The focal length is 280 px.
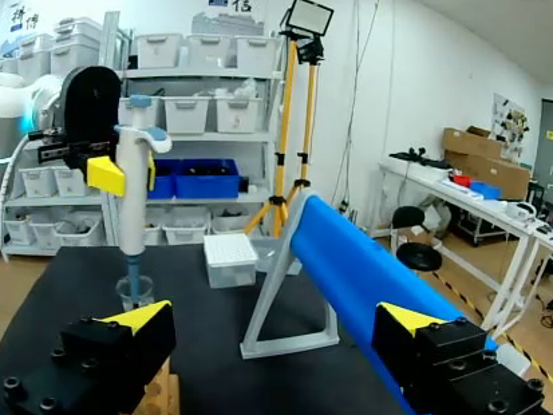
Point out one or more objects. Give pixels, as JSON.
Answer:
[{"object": "beaker", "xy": [137, 292]}]

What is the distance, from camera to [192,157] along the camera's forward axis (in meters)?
2.277

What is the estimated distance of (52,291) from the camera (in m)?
0.461

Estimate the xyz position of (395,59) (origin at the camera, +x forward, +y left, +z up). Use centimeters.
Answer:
(242.4, -121.9, 151.3)

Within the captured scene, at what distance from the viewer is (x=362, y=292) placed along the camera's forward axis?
0.202m

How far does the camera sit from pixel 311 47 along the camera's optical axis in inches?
67.84

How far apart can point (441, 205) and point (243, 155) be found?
7.113 ft

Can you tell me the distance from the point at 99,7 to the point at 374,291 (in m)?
2.715

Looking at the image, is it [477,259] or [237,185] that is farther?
[477,259]

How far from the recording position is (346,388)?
1.130 ft

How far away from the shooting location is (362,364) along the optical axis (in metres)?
0.390

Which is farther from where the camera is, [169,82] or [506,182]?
[506,182]

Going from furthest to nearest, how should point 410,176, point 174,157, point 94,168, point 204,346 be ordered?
point 174,157 → point 410,176 → point 204,346 → point 94,168

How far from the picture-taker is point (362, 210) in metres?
2.891

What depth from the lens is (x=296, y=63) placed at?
217.1 cm

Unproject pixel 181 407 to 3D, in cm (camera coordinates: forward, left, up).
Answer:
(29.6, 12.8, -27.0)

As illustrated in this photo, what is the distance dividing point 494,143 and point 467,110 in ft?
1.841

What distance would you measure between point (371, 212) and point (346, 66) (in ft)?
5.016
